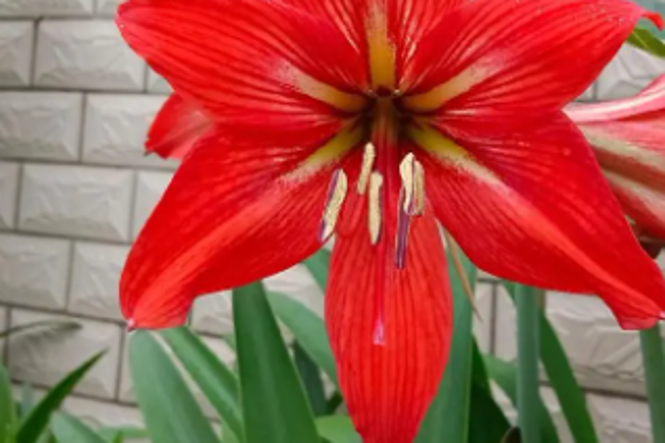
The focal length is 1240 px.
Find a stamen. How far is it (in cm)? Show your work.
Pixel: (333, 205)
Opposite edges: (323, 241), (341, 170)
Size in pixels = √((341 − 323)² + (241 − 170)²) = 73 px
True size ≈ 1.8 cm
Distance from the camera = focal length × true size / size in pixels = 1240 × 1.8 / 73 = 30.6 cm
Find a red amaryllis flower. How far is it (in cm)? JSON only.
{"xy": [377, 132], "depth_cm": 32.4}
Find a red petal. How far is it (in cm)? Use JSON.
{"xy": [387, 327], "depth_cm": 30.3}
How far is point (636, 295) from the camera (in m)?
0.291
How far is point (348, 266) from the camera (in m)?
0.313
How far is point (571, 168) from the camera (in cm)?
29.9
